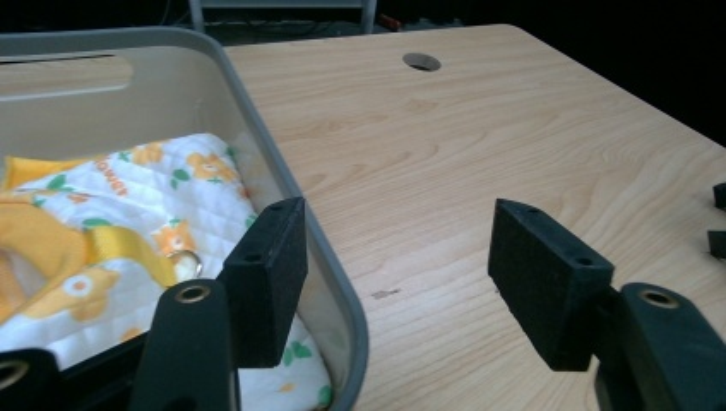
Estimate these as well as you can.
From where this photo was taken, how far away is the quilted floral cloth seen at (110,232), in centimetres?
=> Approx. 16.7 cm
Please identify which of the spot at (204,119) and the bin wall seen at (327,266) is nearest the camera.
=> The bin wall seen at (327,266)
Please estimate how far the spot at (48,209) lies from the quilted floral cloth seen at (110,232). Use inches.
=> Approx. 1.4 in
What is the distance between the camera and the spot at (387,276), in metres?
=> Approx. 0.244 m
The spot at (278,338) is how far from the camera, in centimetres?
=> Approx. 7.3 cm
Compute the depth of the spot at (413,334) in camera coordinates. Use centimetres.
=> Approx. 21.9 cm
